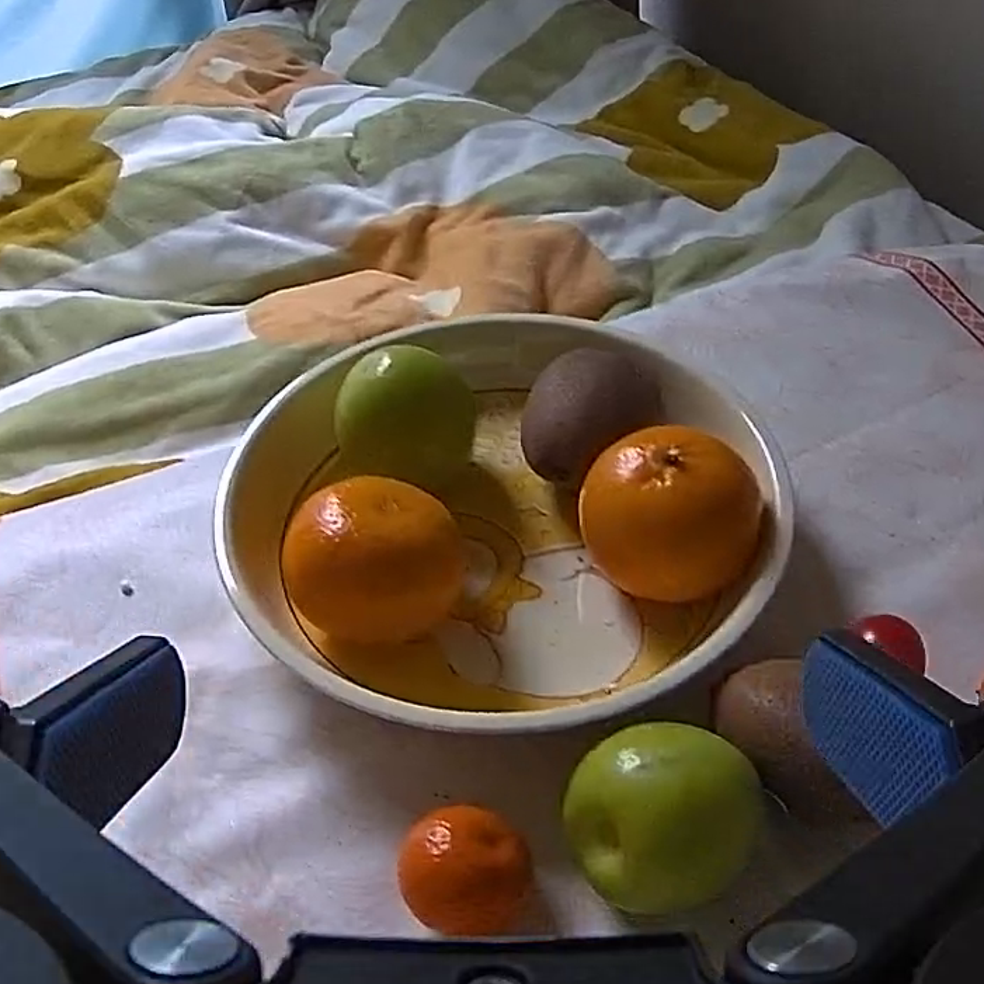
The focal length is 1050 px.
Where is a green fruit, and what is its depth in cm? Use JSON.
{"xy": [661, 807], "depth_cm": 25.3}
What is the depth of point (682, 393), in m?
0.405
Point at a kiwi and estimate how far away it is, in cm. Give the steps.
Position in the image: (591, 395)
Edge pixels: (523, 452), (639, 365)
Apparent size = sqrt((639 - 523)^2 + (452 - 365)^2) = 145 px
Physical size: about 5.6 cm
Depth = focal length * physical size / apparent size = 1050 * 5.6 / 145 = 40.6 cm
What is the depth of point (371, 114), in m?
0.966
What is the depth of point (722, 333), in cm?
47.9
